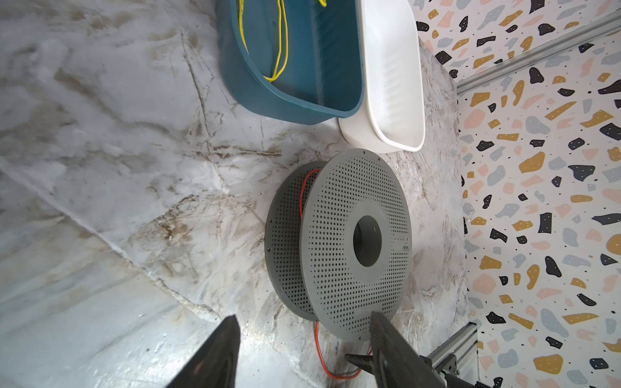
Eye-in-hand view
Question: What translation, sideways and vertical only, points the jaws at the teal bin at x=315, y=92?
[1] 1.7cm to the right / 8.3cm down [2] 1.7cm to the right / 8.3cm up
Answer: [2] 1.7cm to the right / 8.3cm up

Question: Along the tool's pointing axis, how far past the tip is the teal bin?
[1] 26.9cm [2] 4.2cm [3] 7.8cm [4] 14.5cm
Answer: [1] 26.9cm

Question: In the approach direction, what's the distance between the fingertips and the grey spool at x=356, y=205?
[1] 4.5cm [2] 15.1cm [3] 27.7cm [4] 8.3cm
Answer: [2] 15.1cm

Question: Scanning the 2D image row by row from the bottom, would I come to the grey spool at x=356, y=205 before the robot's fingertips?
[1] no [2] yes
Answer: [1] no

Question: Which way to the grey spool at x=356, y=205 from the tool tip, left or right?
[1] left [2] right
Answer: [2] right

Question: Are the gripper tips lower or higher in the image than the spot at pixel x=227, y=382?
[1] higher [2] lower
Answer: [1] higher

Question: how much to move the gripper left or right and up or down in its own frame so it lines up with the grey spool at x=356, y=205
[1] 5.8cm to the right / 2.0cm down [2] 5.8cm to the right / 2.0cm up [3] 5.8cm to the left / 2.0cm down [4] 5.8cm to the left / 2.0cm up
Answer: [1] 5.8cm to the right / 2.0cm down

